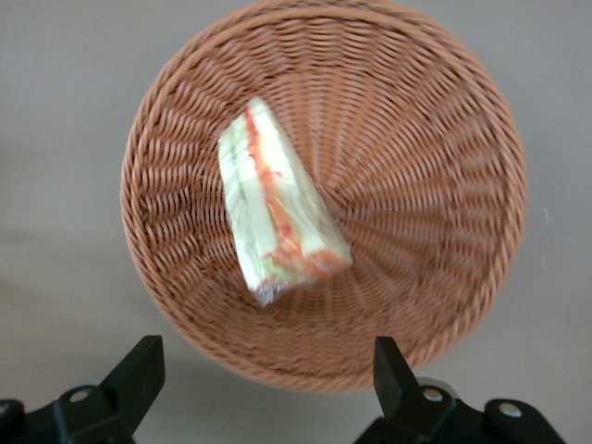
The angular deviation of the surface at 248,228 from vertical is 38 degrees.
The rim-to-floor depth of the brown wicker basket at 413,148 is 50 mm.
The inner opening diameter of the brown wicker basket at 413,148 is 275 mm.
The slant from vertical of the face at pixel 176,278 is 28 degrees.
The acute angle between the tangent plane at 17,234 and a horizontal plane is 0 degrees.
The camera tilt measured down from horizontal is 77 degrees.
